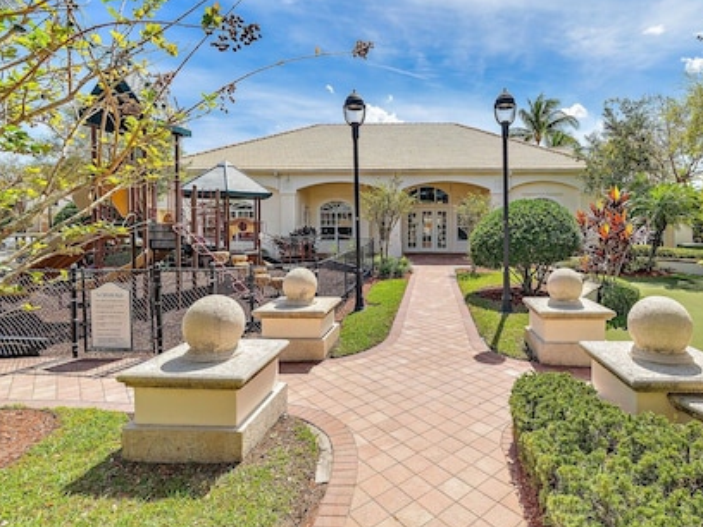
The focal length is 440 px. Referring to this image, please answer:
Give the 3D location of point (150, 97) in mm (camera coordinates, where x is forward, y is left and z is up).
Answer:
(2980, 1246, 1085)

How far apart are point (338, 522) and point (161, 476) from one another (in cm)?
168

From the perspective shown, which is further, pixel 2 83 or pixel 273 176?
pixel 273 176

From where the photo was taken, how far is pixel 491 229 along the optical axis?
1098 cm

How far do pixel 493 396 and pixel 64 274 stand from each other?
177 inches

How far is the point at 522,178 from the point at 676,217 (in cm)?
678

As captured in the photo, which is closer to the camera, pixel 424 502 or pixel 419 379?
pixel 424 502

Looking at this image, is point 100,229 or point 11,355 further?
point 11,355

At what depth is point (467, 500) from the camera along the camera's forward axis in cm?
349

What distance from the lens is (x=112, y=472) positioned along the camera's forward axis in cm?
429

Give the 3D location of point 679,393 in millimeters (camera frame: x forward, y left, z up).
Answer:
(3442, -2843, -1125)

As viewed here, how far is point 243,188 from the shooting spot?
14.9m

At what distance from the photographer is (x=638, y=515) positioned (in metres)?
2.30

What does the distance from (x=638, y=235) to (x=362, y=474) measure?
10.9 meters

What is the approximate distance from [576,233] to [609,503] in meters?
8.75

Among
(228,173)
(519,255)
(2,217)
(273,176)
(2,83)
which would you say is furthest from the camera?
(273,176)

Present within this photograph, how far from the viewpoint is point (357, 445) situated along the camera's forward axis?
177 inches

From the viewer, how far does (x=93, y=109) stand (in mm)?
2765

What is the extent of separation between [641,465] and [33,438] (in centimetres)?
559

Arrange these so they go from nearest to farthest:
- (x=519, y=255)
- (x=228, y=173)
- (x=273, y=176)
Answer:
(x=519, y=255)
(x=228, y=173)
(x=273, y=176)

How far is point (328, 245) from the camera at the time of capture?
23.4 m

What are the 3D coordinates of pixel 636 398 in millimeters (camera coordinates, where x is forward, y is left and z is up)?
(3528, -2488, -1172)

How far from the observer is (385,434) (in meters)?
4.65
